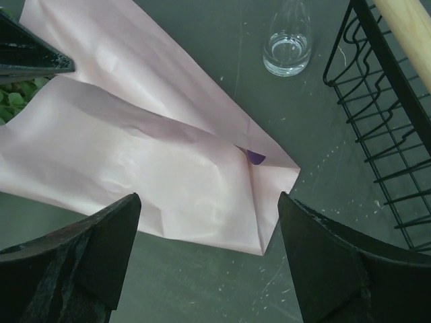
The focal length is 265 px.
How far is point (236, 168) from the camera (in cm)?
33.3
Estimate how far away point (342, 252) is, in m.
0.08
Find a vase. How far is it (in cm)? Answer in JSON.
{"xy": [287, 49], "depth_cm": 37.4}
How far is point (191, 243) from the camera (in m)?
0.34
